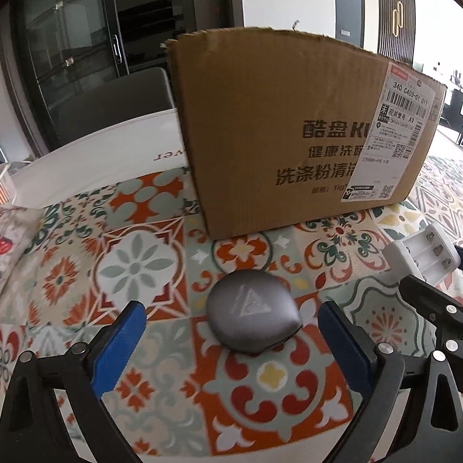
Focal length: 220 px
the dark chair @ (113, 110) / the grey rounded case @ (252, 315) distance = 24.4 inches
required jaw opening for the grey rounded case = 2.1 inches
